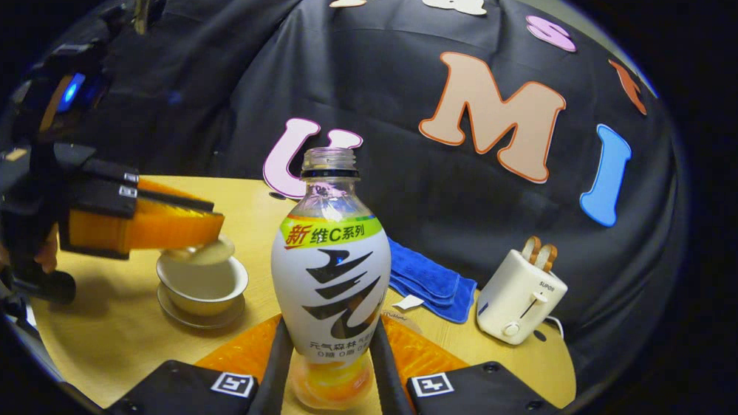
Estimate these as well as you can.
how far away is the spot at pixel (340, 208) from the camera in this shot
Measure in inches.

4.0 inches

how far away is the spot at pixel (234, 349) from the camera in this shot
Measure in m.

0.080 metres

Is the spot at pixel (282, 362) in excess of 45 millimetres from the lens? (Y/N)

Y

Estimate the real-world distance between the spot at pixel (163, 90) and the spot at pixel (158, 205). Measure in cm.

93.0 centimetres

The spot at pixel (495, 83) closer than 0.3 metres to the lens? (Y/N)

N

